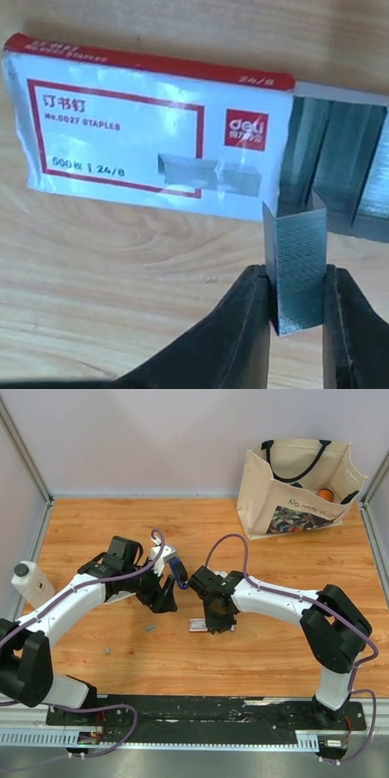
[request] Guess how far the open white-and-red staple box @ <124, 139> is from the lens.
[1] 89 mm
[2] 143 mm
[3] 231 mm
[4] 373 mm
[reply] [2]
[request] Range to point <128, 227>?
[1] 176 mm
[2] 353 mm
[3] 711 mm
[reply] [1]
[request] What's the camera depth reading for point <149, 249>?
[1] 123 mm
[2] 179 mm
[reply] [2]
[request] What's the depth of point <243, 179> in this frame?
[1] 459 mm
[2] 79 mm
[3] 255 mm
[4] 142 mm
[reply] [4]
